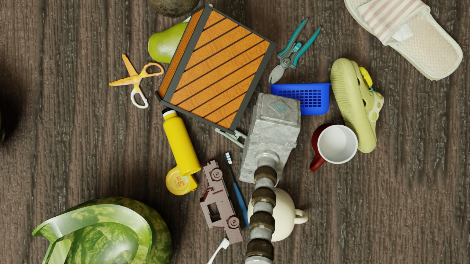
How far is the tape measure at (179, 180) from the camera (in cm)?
71.6
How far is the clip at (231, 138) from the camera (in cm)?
70.4
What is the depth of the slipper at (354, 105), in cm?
64.5
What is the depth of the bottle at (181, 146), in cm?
69.5
